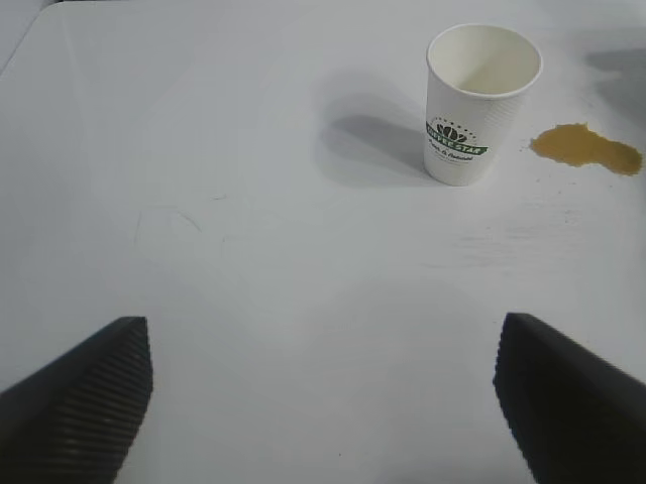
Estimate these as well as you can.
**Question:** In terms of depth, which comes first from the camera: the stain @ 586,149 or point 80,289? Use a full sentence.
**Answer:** Measured from the camera, the closer of the stain @ 586,149 and point 80,289 is point 80,289.

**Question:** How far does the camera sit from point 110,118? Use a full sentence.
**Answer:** Point 110,118 has a depth from the camera of 544 millimeters.

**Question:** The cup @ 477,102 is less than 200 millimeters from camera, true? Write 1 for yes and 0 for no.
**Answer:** 0

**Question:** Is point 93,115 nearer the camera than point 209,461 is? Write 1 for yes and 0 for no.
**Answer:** 0

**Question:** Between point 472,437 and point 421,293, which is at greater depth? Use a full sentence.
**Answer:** Between point 472,437 and point 421,293, the greater distance from the camera belongs to point 421,293.

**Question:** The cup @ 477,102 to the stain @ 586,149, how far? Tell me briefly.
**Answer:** Straight-line distance, the cup @ 477,102 to the stain @ 586,149: 193 millimeters.

